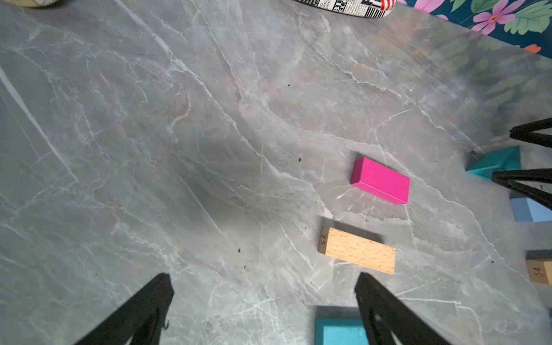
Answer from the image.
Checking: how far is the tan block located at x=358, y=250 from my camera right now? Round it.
Depth: 19 centimetres.
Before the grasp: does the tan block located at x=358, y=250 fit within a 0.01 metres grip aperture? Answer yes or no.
No.
